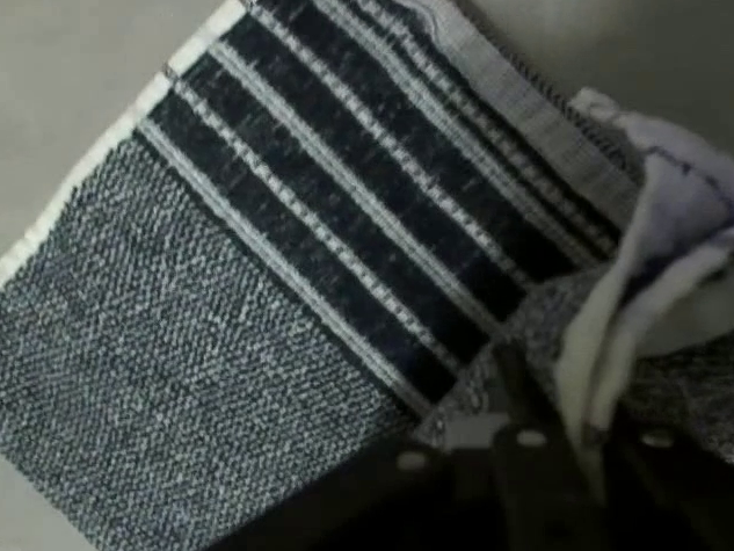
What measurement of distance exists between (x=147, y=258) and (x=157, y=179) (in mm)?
29

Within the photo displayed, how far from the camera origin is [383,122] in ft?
0.945

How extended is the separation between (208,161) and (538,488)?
0.219m

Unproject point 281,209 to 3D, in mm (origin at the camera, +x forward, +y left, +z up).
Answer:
(297, 29, 23)

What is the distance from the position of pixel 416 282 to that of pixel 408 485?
7.08 inches

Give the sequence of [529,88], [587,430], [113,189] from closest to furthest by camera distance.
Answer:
[587,430] → [529,88] → [113,189]

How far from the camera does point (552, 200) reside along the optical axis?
278mm

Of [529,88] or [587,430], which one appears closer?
[587,430]

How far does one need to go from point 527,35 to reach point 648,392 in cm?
16.7

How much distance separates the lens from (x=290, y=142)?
0.965 ft

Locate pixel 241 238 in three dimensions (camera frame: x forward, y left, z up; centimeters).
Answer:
(30.1, 4.4, 1.3)

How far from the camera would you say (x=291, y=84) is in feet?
0.961

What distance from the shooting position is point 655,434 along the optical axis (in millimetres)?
127

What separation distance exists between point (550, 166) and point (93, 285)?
0.172m

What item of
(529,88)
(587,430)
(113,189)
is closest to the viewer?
(587,430)

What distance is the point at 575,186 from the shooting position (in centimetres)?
27.6

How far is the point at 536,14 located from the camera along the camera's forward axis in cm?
29.0

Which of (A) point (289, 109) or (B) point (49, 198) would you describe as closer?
(A) point (289, 109)

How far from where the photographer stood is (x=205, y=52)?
0.985ft

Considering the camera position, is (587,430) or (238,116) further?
(238,116)

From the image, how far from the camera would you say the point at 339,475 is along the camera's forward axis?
116 mm

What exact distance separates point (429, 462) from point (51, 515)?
0.913 ft

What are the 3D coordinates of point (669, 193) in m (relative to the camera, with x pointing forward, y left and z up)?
(0.150, -0.054, 0.015)
